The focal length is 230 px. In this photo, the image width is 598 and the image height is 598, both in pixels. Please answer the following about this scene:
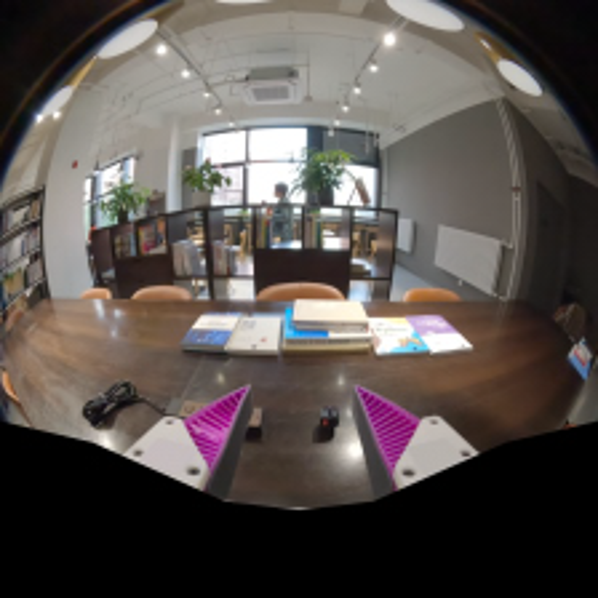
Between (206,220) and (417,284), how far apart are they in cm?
383.7

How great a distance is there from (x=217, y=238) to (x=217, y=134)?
5.480 meters

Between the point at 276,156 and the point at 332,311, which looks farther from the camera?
the point at 276,156

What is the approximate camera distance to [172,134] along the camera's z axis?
442.0 centimetres

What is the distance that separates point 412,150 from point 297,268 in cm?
435.1

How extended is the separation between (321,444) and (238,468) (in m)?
0.168

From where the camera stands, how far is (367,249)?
5096 mm

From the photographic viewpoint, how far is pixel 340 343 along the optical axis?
0.692 metres

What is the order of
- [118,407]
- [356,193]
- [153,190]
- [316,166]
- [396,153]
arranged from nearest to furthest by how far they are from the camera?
[118,407]
[316,166]
[356,193]
[396,153]
[153,190]

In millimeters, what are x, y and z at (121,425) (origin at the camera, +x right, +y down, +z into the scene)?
(-416, 298, 351)

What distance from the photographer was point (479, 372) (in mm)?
541

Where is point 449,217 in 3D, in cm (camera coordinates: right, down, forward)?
(249.1, -133.8, 310.9)

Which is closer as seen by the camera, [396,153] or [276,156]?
[396,153]

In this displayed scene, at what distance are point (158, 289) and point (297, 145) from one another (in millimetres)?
5870

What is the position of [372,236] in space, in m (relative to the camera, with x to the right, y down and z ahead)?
(1.701, -1.450, 5.150)

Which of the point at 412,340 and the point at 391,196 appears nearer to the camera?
the point at 412,340

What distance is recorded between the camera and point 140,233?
1.739 m

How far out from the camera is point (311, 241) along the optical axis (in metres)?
1.814

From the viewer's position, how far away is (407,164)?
13.863 ft

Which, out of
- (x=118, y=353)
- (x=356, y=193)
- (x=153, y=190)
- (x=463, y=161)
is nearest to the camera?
(x=118, y=353)

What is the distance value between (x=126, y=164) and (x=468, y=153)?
8.336m

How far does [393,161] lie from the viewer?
484.8cm

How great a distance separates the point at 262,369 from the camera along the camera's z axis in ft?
2.018
